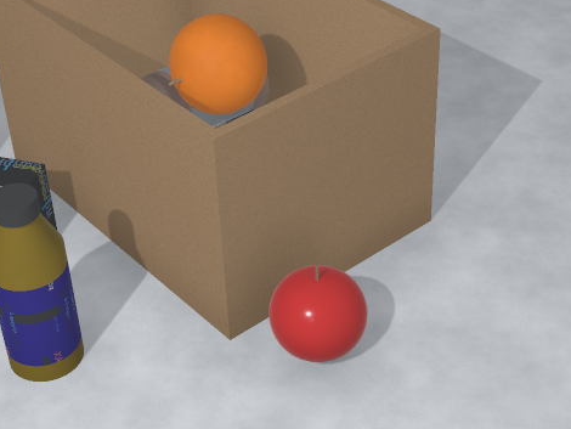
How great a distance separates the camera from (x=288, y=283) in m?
0.80

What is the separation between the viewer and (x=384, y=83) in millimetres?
821

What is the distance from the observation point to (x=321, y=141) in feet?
2.64

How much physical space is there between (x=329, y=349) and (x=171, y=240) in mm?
141

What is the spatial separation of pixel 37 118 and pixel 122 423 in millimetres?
284

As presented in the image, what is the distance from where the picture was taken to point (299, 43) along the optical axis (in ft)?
3.14

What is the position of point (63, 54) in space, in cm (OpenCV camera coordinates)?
(-15.9, -11.5, 85.3)

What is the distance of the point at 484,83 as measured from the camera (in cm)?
109.5

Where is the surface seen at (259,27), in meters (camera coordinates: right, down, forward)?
(-0.022, -0.156, 0.993)

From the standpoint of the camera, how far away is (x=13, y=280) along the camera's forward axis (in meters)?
0.76

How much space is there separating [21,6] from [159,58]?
0.20 metres

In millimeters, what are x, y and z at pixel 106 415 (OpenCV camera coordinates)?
(-118, 132, 787)

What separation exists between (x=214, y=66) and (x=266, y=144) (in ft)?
0.39

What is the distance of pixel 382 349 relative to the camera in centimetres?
82.7

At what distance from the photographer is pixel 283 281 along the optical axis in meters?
0.81

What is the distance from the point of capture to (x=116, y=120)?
0.83m
